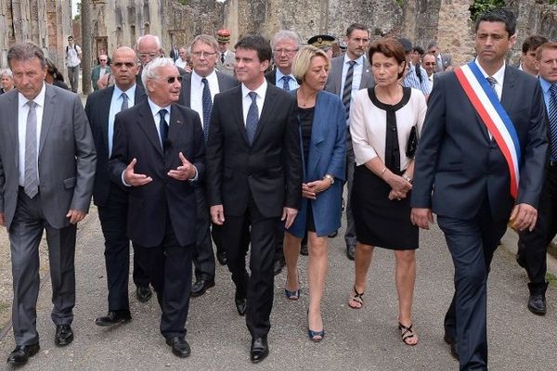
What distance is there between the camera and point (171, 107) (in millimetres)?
4496

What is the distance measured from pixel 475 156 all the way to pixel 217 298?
8.81ft

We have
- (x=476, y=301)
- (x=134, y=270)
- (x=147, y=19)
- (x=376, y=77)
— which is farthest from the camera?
(x=147, y=19)

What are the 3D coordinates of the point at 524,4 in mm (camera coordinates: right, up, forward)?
(7265, 5350, 18516)

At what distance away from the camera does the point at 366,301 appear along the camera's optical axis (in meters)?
5.50

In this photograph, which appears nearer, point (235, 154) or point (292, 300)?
point (235, 154)

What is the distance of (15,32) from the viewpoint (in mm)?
16812

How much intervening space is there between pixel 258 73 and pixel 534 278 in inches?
119

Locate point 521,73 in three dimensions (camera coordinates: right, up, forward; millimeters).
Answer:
(1547, 713, 4004)

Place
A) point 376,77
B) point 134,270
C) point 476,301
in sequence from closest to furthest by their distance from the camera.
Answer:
point 476,301 → point 376,77 → point 134,270

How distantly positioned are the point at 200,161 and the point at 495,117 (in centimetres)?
205

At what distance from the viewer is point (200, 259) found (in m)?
5.74

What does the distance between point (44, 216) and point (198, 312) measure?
158cm

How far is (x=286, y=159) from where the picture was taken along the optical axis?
450 centimetres

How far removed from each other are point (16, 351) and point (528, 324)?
12.9 feet

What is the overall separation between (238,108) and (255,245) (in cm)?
98

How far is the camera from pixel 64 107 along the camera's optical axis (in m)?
4.35

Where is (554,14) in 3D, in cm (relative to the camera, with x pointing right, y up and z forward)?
(609, 378, 1385)

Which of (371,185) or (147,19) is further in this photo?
(147,19)

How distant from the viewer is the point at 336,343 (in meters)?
4.70

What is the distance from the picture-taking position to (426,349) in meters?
4.60

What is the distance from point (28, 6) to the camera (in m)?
17.8

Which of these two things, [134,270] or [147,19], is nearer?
[134,270]
